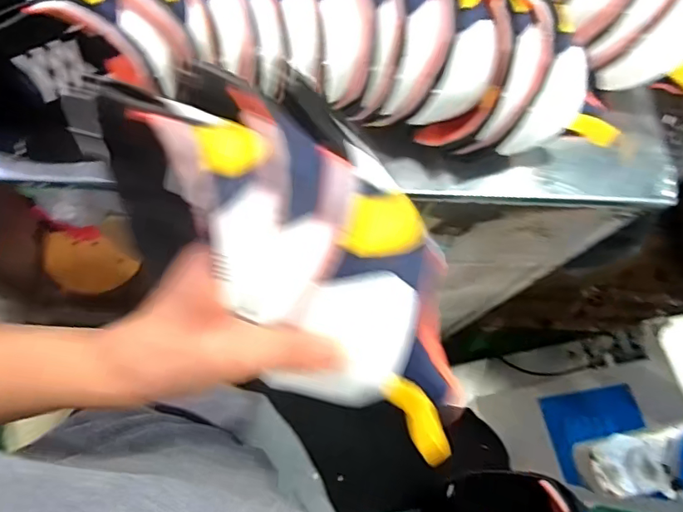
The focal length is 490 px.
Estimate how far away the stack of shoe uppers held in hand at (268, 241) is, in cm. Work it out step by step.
Opposite edges: (99, 97), (450, 451)
True size ≈ 25.9 cm
Apparent size = √((450 - 99)² + (451 - 97)²) = 499 px
Depth = focal length × true size / apparent size = 490 × 25.9 / 499 = 25.4 cm
